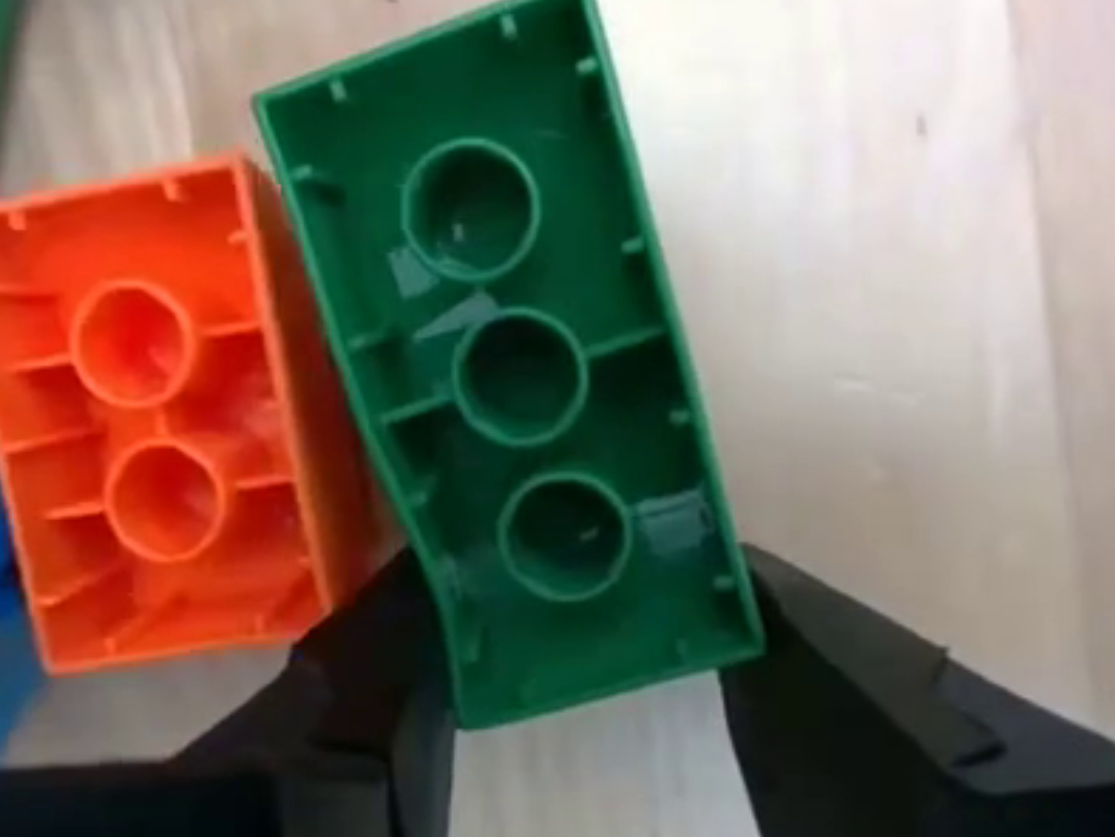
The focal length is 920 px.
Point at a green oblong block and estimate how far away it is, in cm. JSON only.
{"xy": [509, 381], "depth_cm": 8.6}
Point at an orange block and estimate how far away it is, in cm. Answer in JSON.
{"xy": [151, 449], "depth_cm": 8.5}
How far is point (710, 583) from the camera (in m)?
0.087
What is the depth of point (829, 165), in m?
0.105
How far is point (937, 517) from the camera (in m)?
0.108
